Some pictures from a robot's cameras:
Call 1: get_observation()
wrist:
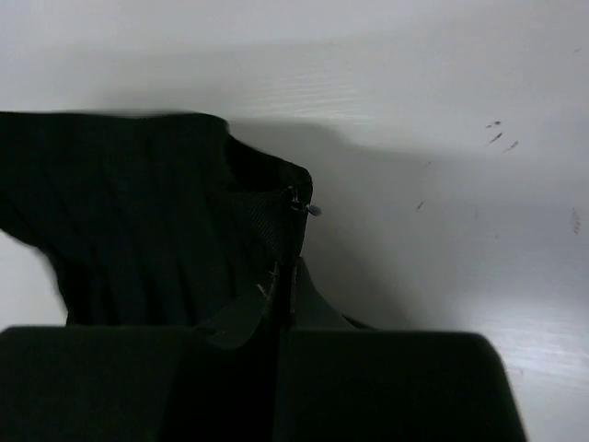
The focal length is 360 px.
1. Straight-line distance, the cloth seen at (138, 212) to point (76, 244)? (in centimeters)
10.5
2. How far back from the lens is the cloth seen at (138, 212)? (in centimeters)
41.7
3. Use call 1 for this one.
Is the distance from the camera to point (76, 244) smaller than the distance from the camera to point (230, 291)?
nope
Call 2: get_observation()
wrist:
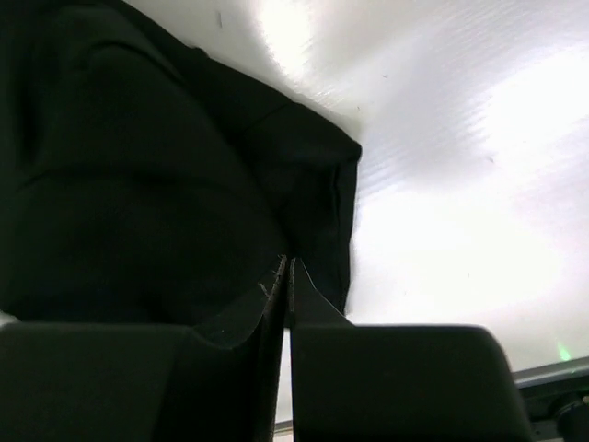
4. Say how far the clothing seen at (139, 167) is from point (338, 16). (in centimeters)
14.0
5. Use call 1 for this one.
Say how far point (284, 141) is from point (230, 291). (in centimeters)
16.3
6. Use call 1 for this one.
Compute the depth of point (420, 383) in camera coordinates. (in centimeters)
3.1
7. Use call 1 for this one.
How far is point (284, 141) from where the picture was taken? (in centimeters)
35.5
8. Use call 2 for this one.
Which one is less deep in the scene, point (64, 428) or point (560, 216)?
point (64, 428)
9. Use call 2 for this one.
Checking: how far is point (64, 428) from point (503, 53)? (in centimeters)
22.3
